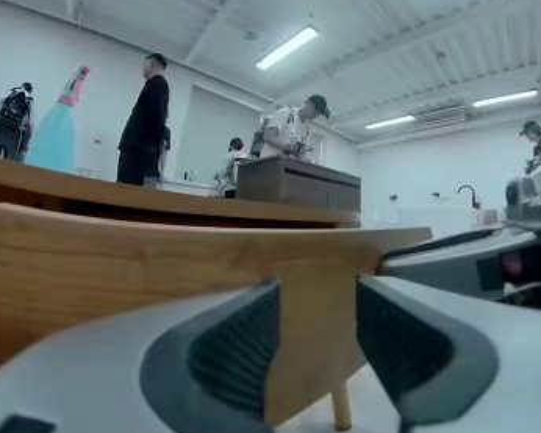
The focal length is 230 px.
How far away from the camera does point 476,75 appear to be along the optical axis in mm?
2470

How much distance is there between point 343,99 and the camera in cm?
411.1

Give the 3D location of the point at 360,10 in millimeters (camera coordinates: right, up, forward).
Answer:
(963, 2358, 1904)

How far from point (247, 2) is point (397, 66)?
243.4cm

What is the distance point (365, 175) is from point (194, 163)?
3906mm

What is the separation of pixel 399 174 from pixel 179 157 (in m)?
4.516

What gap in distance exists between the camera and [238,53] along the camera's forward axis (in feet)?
10.222

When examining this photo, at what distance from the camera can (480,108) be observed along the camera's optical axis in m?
3.124

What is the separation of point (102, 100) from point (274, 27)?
2.554 meters

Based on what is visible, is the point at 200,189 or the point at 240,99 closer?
the point at 200,189

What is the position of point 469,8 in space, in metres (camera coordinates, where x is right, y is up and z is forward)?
(2.178, 2.259, 1.360)

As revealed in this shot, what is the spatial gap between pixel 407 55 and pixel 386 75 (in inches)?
23.95

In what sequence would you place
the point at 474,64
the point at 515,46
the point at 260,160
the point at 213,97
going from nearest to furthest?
the point at 260,160, the point at 515,46, the point at 474,64, the point at 213,97

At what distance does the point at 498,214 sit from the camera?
10.822 ft

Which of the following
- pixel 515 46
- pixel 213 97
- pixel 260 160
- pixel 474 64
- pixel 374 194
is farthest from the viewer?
pixel 374 194

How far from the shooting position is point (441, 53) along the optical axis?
7.410ft

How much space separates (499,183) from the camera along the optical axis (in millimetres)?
3242

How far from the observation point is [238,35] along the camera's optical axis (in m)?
2.673

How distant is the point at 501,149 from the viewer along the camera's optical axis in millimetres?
3117

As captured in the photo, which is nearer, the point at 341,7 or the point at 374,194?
the point at 341,7

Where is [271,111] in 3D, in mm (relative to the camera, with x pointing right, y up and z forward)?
(-33, 2132, 4515)

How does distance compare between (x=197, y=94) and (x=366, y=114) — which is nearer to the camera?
(x=197, y=94)

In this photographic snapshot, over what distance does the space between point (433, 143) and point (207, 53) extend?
481.7 centimetres
